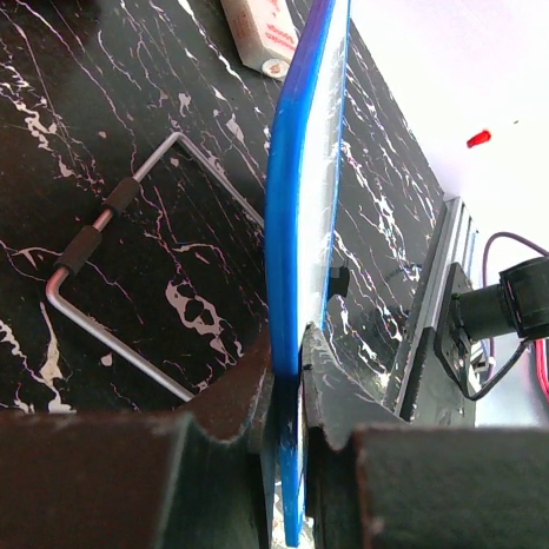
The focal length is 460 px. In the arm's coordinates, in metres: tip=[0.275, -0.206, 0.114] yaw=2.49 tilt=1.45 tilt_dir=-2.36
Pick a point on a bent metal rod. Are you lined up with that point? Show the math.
Bent metal rod: pixel (92, 323)
Spot straight below the gripper: (113, 398)
Error right in the picture ≈ -0.019 m
Error up in the picture ≈ 0.031 m
Picture right, in the arm's axes = (cos(yaw), sin(yaw)) = (cos(2.49), sin(2.49)) = (-0.795, 0.606)
Picture up, in the arm's axes = (-sin(yaw), cos(yaw)) = (-0.606, -0.795)
Move = error right × picture right + error up × picture up = -0.019 × (-0.795, 0.606) + 0.031 × (-0.606, -0.795) = (-0.004, -0.036) m
New position = tip + move = (0.275, -0.206) + (-0.004, -0.036) = (0.271, -0.242) m
Distance to move = √((-0.004)² + (-0.036)²) = 0.036 m
Lined up (within 0.02 m)? 0.036 ≥ 0.02, so no
